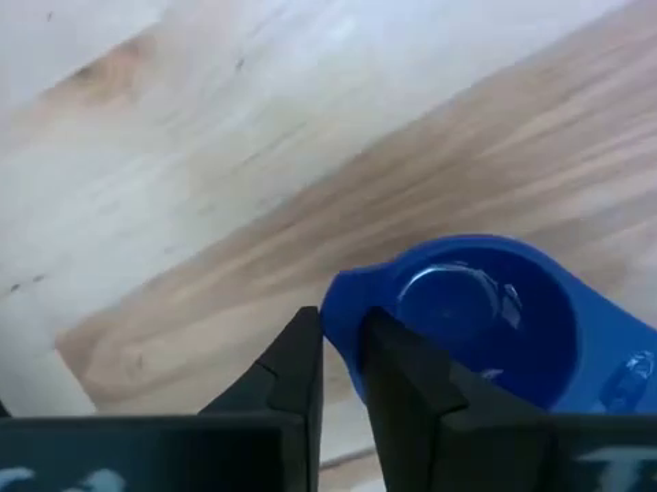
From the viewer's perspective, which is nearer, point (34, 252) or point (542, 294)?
point (542, 294)

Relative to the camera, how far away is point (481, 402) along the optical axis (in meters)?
0.062

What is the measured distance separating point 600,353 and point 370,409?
0.055m

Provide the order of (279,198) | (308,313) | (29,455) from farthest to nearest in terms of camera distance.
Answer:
(279,198) → (308,313) → (29,455)

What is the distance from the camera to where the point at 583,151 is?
0.111 meters

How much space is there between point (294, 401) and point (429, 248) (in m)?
0.064

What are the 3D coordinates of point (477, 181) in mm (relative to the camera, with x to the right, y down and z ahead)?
(38, -17, 116)

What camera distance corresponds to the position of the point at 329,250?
0.126m

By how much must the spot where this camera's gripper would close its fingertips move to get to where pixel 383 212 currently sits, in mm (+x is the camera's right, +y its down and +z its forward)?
(12, -29, 11)

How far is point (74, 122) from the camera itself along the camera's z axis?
0.403ft

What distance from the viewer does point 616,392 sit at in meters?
0.104

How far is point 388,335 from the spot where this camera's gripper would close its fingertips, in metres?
0.023

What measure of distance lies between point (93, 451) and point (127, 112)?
0.356ft

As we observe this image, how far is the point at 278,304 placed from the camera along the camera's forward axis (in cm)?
13.3

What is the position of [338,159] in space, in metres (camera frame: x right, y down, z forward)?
(0.003, -0.023, 0.118)

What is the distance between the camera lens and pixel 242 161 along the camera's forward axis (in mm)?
121

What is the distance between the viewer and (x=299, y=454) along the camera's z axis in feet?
0.157

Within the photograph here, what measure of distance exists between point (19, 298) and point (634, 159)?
0.185m

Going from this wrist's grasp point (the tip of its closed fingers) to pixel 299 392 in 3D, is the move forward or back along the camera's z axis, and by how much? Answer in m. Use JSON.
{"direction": "back", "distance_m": 0.046}

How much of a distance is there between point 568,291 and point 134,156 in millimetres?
118

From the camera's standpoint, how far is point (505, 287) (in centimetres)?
11.6

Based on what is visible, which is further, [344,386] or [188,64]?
[344,386]

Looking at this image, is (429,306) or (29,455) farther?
(429,306)

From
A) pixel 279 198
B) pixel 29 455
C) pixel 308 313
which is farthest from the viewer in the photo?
pixel 279 198

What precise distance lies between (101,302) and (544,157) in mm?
136

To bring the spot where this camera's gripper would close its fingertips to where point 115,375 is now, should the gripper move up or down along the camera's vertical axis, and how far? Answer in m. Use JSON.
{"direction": "down", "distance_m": 0.025}

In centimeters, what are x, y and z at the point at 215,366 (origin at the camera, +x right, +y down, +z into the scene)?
(-3.7, 4.0, 14.2)
